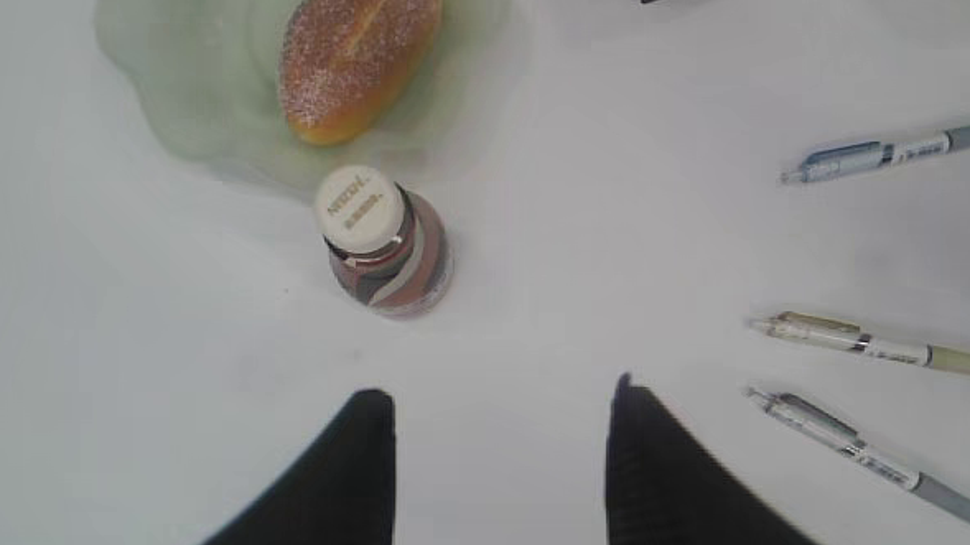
To face the bread seen at (359, 37) head-on, the hand should translate 6.9 centimeters left and 1.7 centimeters up.
Depth-wise, along the approach, the bread seen at (359, 37) lies in front of the fingers by 32.1 centimeters.
Compared with the fingertips, the blue-grey pen seen at (865, 157) sits off to the side by 20.7 centimeters right.
